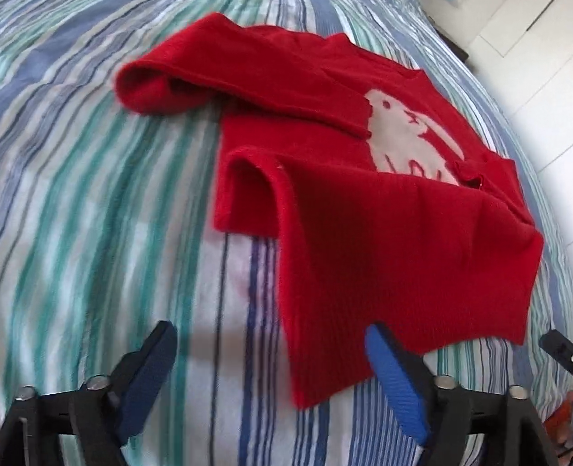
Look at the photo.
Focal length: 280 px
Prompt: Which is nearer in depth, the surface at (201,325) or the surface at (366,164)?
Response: The surface at (201,325)

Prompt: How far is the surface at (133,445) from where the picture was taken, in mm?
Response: About 88 mm

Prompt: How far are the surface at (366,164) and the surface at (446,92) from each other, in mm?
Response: About 362 mm

